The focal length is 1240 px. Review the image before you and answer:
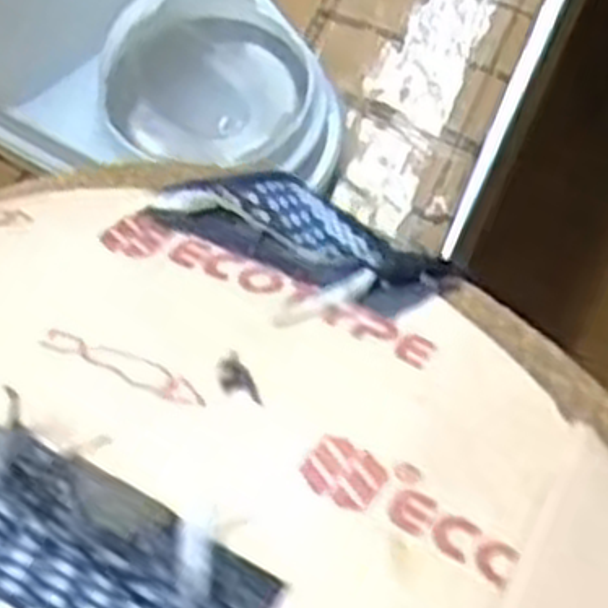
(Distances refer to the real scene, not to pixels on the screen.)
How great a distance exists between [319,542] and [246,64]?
285mm

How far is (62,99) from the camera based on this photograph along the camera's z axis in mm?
376

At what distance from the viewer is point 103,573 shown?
118 mm

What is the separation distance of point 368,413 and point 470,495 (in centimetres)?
1.5

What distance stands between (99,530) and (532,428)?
0.054 meters

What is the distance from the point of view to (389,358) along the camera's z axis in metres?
0.152

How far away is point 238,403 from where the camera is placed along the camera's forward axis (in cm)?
14.0

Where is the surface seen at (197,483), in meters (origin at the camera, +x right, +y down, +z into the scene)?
(-0.011, 0.019, 0.130)

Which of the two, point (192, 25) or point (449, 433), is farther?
point (192, 25)

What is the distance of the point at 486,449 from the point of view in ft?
0.470

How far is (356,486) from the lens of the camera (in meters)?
0.134

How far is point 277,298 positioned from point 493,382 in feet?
0.095

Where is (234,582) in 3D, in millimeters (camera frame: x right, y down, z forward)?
(-7, 27, 120)

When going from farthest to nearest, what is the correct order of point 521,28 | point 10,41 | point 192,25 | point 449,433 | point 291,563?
point 521,28, point 192,25, point 10,41, point 449,433, point 291,563

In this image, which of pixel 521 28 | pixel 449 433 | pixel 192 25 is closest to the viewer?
pixel 449 433

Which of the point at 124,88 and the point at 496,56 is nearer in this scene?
the point at 124,88

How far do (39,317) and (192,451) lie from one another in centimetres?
3.0

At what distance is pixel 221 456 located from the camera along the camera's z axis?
0.438ft

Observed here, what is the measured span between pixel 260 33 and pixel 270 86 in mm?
19

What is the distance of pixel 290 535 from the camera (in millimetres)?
127

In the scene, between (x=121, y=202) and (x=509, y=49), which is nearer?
(x=121, y=202)

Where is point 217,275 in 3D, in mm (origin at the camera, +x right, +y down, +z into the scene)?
(-11, -4, 161)

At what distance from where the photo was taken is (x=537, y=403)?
0.151 m
